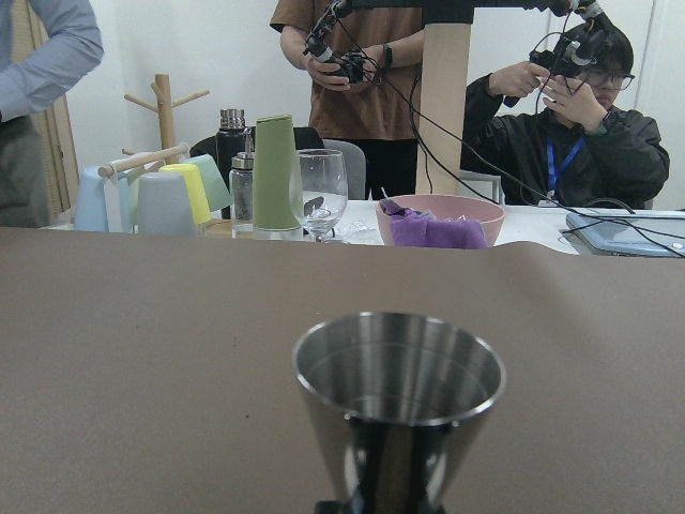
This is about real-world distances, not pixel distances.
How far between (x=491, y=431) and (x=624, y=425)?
0.074 metres

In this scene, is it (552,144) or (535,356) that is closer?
(535,356)

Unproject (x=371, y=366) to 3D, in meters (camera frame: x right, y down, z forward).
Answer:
(0.008, 0.028, 0.131)

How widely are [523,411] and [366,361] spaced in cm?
18.8

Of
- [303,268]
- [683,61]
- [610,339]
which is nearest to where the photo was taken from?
[610,339]

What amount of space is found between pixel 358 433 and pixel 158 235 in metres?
0.544

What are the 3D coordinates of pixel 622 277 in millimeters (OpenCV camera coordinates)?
(267, 17, 476)

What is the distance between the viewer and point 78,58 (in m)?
0.831

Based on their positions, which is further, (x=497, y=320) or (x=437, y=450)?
(x=497, y=320)

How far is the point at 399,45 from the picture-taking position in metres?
1.372

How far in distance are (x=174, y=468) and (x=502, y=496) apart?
0.152 metres

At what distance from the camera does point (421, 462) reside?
10.3 cm

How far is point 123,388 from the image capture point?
298mm

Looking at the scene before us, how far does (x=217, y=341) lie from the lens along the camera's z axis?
352mm

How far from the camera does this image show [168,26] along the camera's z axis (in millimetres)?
2304

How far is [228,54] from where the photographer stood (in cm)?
233.4

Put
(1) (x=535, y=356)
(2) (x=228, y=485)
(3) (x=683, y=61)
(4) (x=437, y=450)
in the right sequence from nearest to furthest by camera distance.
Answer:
(4) (x=437, y=450)
(2) (x=228, y=485)
(1) (x=535, y=356)
(3) (x=683, y=61)

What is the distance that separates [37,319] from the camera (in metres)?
0.383

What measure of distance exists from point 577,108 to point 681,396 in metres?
0.994

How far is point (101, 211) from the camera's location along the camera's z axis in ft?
2.159

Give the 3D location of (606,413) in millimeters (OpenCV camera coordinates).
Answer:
(148, 87, 280)

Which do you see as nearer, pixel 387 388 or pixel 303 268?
pixel 387 388

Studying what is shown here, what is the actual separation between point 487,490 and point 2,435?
24.5cm
